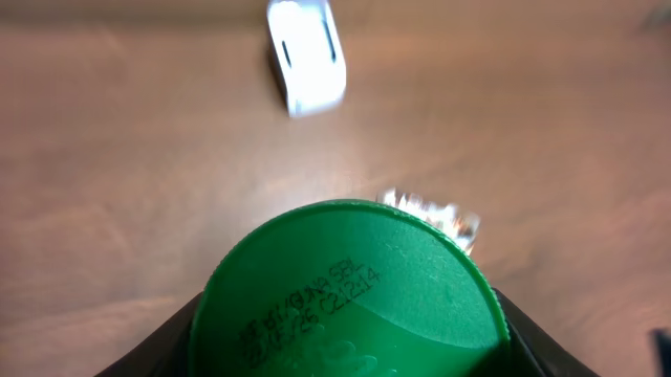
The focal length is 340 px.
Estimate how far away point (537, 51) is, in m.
0.66
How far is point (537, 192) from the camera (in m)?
0.58
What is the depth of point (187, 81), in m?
0.48
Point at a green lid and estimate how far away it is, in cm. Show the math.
Pixel: (346, 293)
Endpoints: (206, 288), (490, 288)
Span in the image = 490 - 206 = 284 px
Physical span ≈ 5.8 cm
Distance = focal length * physical span / span in the image = 340 * 5.8 / 284 = 6.9 cm
